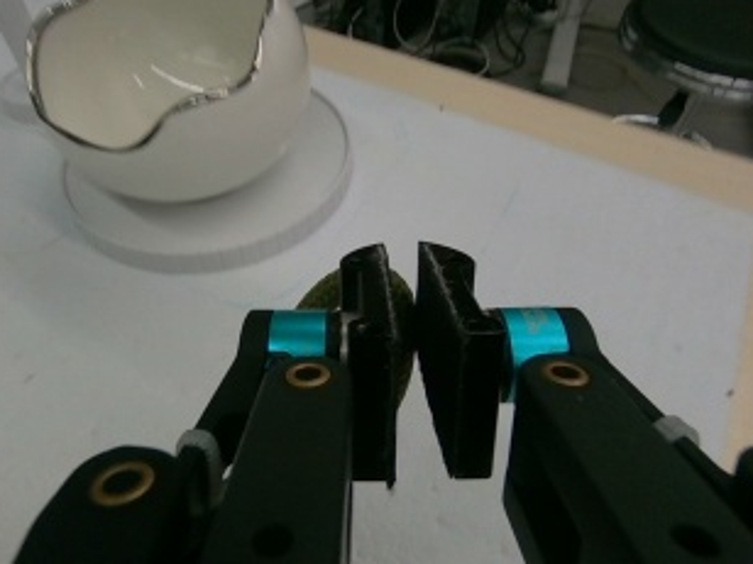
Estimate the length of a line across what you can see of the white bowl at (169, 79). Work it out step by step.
Real size ≈ 13.0 cm
Edge pixels: (30, 90), (309, 90)
Apparent size = 309 - 30 = 279 px
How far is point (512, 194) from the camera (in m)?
0.304
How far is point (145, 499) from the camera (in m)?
0.051
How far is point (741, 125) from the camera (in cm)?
143.1
